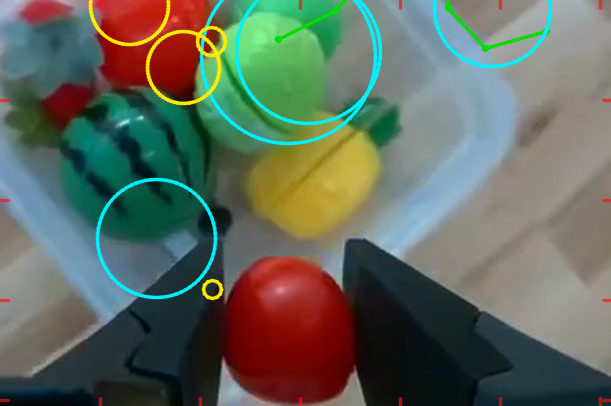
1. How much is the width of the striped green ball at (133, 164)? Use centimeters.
5.5 cm.
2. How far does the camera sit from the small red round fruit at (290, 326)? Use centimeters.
9.3 cm.
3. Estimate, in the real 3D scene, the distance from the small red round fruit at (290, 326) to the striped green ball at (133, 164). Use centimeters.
11.5 cm.
